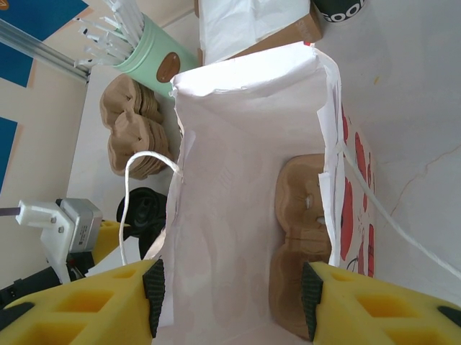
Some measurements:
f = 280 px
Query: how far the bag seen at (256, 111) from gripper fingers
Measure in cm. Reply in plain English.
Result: My estimate: 16.8 cm.
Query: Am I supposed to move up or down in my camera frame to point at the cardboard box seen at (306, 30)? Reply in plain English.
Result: Up.
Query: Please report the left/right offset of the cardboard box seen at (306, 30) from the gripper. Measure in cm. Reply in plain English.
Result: Looks like 11.2 cm to the right.
